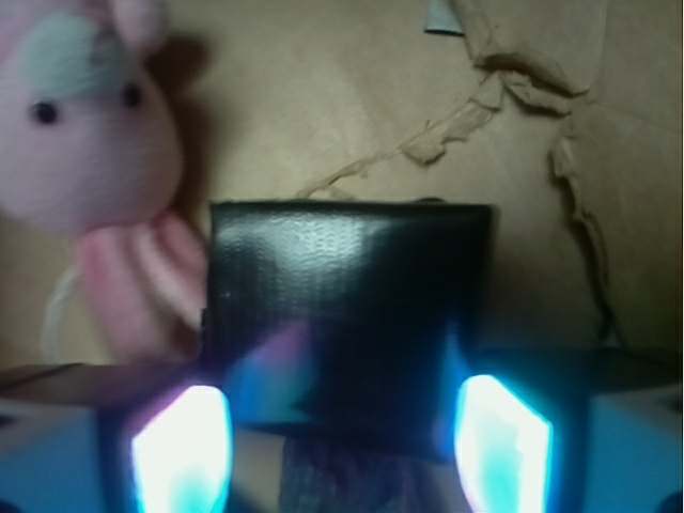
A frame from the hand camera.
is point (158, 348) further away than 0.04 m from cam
yes
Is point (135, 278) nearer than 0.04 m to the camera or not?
no
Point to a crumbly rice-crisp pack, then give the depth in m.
I can't tell, because I don't see any crumbly rice-crisp pack.
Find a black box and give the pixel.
(347, 310)
